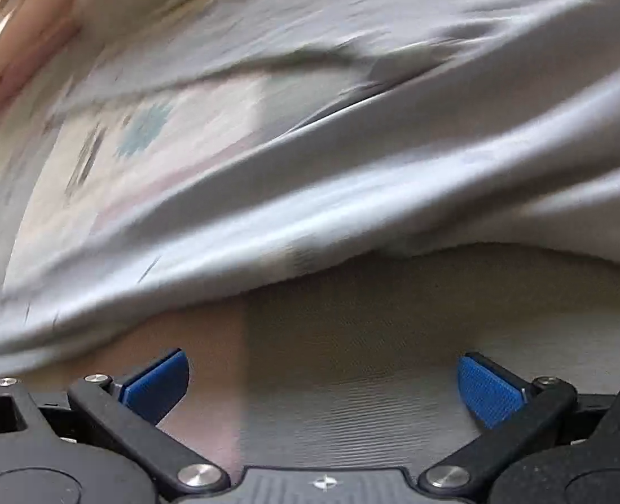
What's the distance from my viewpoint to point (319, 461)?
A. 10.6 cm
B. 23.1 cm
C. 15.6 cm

C. 15.6 cm

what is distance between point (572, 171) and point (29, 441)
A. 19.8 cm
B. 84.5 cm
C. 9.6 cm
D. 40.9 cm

A. 19.8 cm

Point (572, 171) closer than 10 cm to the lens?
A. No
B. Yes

A. No

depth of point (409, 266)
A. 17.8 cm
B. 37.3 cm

A. 17.8 cm

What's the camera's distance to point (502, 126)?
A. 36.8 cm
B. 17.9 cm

B. 17.9 cm

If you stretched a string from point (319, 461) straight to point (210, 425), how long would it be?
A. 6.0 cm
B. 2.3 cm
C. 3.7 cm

A. 6.0 cm

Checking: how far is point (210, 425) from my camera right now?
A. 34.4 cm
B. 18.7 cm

B. 18.7 cm

